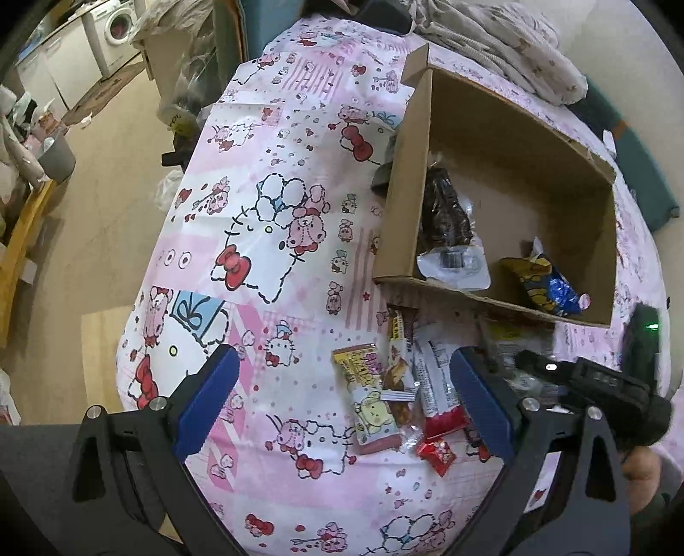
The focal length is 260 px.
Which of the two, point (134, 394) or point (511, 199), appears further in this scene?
point (511, 199)

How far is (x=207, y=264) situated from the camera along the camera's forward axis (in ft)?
0.73

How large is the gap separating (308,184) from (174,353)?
0.21 m

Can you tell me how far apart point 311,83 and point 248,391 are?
42.2cm

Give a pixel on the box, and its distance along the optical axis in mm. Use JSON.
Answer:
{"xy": [505, 171], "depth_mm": 271}

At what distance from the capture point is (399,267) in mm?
167

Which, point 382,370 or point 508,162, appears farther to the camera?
point 508,162

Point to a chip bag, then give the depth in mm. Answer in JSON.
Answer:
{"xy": [543, 287], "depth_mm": 208}

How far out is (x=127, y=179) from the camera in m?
0.77

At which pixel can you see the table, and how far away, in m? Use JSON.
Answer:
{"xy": [274, 240], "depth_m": 0.239}

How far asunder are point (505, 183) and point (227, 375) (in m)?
0.34

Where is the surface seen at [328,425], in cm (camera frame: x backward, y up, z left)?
(-19.1, -12.4, 1.2)

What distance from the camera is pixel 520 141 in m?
0.21

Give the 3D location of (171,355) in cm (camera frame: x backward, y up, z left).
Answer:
(-18.2, -6.9, 14.7)

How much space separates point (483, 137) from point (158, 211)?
959 millimetres

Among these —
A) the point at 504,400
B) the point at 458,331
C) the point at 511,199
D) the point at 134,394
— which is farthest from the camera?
the point at 511,199

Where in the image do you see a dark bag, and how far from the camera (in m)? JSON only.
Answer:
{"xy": [445, 214], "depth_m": 0.241}

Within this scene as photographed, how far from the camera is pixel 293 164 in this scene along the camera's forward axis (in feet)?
0.90

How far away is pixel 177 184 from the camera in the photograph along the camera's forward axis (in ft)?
2.44

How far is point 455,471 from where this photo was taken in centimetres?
18.4

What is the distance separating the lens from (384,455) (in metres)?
0.18
